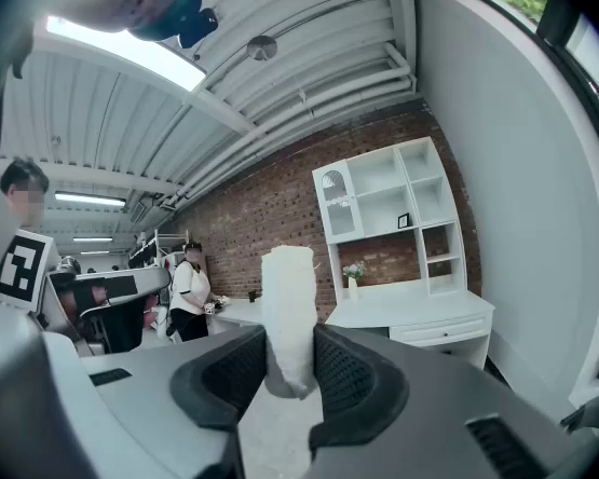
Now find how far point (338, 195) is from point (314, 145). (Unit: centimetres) 83.3
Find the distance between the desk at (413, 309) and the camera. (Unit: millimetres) 848
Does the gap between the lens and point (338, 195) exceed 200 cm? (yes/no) no
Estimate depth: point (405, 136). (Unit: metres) 1.262
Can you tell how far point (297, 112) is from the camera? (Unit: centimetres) 130.2
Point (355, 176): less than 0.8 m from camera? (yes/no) no
